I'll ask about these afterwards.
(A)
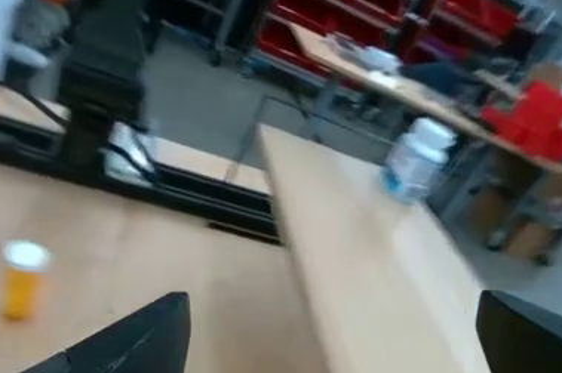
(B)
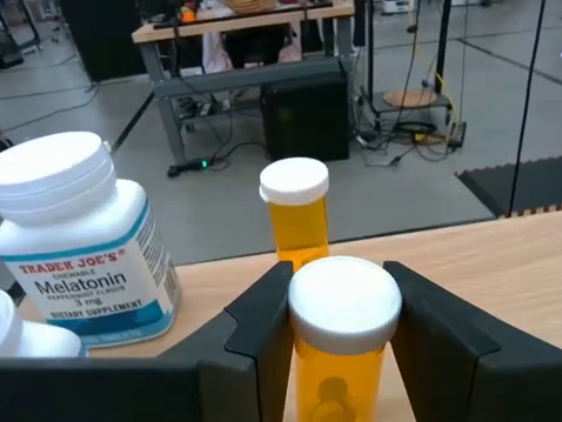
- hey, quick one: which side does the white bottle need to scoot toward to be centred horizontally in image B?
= right
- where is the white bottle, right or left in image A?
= right
